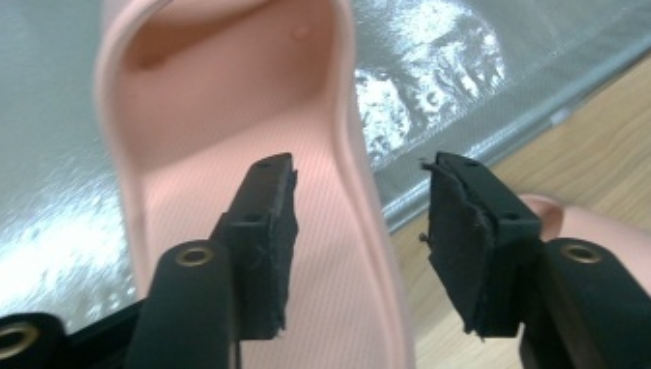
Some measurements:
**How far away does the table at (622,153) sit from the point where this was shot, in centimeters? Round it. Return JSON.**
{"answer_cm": 41}

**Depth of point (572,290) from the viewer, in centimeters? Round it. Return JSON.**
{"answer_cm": 6}

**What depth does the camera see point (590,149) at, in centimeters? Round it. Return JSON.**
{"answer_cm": 41}

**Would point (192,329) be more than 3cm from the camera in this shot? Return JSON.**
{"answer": true}

